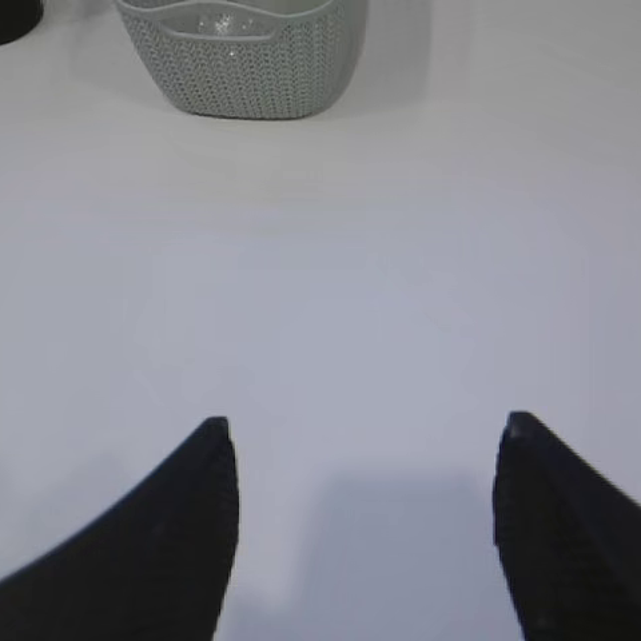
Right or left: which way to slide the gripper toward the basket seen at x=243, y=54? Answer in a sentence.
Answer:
Compared with the jaws, the basket seen at x=243, y=54 is off to the left.
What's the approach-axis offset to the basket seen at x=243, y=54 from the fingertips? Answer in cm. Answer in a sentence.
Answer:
The forward offset of the basket seen at x=243, y=54 from the gripper's fingertips along the tool axis is 34.3 centimeters.
